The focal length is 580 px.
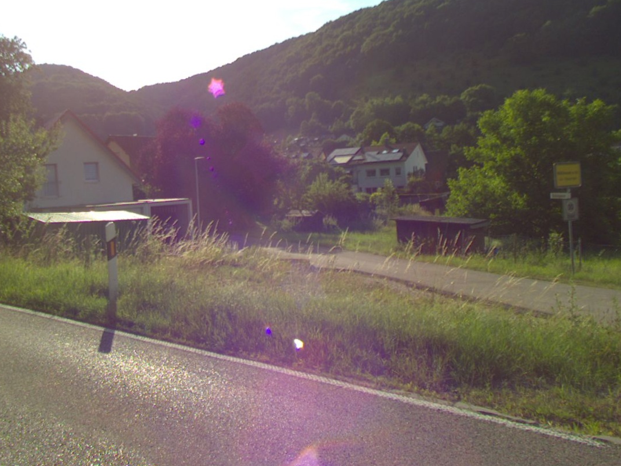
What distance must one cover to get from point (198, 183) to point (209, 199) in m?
1.41

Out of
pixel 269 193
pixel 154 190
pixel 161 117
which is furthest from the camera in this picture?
pixel 154 190

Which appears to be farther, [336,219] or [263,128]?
[336,219]

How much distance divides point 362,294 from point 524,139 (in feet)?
78.8

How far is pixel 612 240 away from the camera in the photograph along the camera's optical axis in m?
32.2

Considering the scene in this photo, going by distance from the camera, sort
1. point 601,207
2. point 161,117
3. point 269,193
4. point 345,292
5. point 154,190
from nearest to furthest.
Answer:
point 345,292 < point 601,207 < point 269,193 < point 161,117 < point 154,190

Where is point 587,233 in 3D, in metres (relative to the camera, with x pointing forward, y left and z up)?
(33.06, -14.20, 0.07)

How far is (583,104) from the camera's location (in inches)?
1384

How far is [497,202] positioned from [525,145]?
3.69m

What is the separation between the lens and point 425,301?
13197 mm

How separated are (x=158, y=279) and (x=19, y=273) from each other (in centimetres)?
258

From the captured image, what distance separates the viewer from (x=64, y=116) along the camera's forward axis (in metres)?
34.8

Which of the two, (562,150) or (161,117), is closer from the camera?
(562,150)

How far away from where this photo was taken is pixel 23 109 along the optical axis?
20100mm

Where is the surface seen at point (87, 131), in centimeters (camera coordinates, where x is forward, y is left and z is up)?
(3575, 1457, 638)

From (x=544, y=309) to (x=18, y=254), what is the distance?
35.5 feet

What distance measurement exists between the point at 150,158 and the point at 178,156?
11.7ft

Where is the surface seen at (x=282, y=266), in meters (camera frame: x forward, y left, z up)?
(16.88, 0.86, -0.93)

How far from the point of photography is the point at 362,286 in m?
15.9

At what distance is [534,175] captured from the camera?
33.7m

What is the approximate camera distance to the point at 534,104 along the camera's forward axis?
3427cm

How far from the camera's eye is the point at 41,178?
23.0 metres

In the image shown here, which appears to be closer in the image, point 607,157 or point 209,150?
point 607,157
